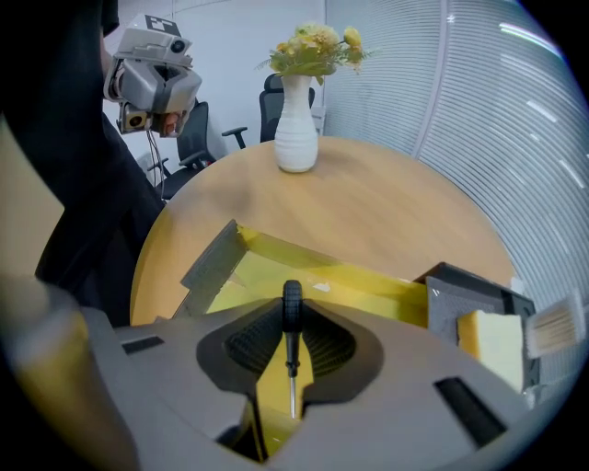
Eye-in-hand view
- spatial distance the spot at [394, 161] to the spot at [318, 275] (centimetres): 52.0
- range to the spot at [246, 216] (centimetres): 22.7
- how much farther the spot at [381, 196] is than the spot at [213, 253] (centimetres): 13.8
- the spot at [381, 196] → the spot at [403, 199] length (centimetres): 5.9
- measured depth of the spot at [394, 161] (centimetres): 40.8
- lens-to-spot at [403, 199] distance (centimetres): 26.1
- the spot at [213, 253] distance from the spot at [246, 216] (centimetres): 11.3
